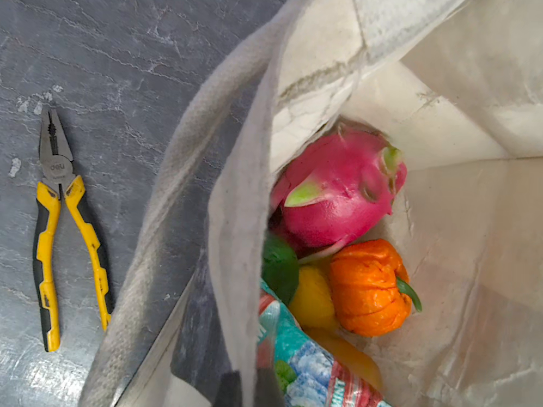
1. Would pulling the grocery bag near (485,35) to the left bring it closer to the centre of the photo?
yes
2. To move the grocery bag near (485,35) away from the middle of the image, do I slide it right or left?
right
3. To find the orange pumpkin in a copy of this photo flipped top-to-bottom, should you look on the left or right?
right
